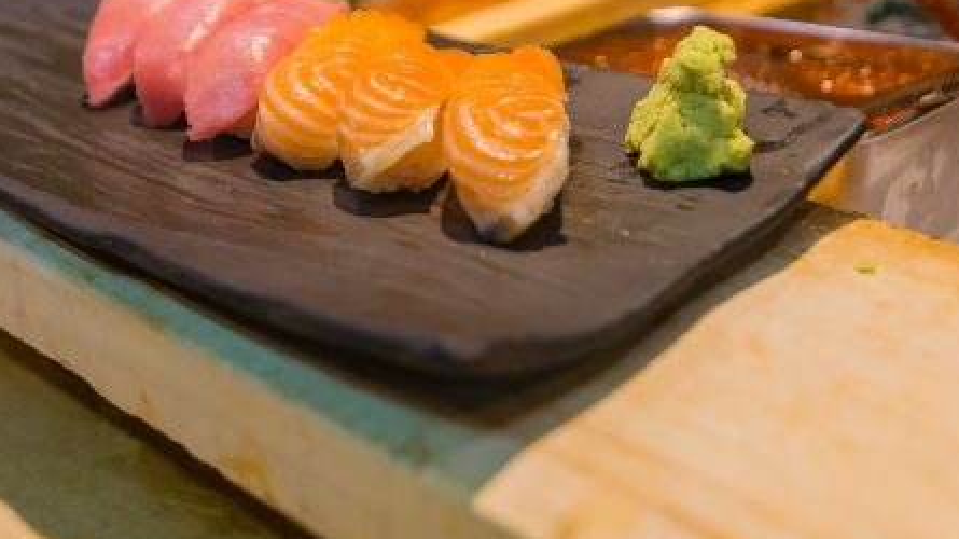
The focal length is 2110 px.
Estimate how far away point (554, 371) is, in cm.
41.1
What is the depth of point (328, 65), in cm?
48.5
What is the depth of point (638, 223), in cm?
44.8
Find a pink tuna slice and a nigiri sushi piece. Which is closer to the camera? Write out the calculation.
Pink tuna slice: at (188, 37), depth ≈ 52.3 cm
Nigiri sushi piece: at (507, 141), depth ≈ 44.6 cm
Depths: 44.6 < 52.3
Closer to the camera: nigiri sushi piece
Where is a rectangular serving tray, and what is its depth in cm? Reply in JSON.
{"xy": [276, 216], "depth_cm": 46.4}
